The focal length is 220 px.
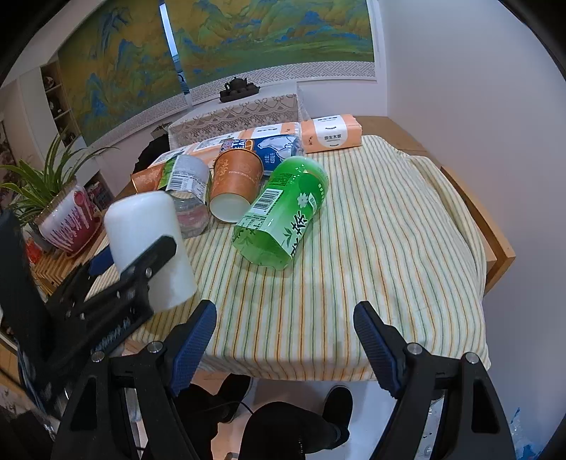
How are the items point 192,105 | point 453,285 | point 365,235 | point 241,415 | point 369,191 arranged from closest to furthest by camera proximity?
point 453,285 → point 365,235 → point 369,191 → point 241,415 → point 192,105

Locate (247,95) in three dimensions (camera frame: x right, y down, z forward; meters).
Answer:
(-0.205, -0.840, 1.004)

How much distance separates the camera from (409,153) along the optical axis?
0.948 m

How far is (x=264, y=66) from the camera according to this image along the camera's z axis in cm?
120.3

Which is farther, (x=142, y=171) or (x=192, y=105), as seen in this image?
(x=192, y=105)

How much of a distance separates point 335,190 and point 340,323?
0.603 feet

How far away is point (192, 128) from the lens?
958mm

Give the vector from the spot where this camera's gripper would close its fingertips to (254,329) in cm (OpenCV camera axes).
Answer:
(-2.6, 3.5, 4.5)

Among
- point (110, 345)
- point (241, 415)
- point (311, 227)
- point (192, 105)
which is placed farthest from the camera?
point (192, 105)

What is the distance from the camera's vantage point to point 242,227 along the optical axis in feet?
0.586

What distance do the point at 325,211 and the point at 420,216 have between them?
0.119 m

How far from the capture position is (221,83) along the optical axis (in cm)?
128.9

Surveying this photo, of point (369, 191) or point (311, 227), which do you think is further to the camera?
point (369, 191)

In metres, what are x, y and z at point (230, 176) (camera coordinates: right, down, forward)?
(-0.064, -0.081, 0.244)

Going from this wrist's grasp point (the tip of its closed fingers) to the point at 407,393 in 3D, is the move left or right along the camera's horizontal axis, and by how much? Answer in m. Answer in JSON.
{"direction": "right", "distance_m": 0.037}

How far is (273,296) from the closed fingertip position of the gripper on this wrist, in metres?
0.067

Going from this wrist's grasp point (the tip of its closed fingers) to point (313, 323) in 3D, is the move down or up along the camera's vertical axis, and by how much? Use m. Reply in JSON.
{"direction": "down", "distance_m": 0.027}

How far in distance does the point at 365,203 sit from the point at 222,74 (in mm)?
1690

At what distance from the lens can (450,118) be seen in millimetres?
656

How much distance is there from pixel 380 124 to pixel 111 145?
2.499 meters

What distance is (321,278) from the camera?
19.8cm

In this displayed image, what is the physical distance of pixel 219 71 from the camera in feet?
3.987

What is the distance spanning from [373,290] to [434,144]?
1172 millimetres

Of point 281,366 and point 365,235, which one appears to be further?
point 365,235

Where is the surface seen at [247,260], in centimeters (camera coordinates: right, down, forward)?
(-3.8, 1.6, 22.7)

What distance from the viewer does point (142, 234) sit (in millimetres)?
141

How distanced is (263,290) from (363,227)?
12.7 cm
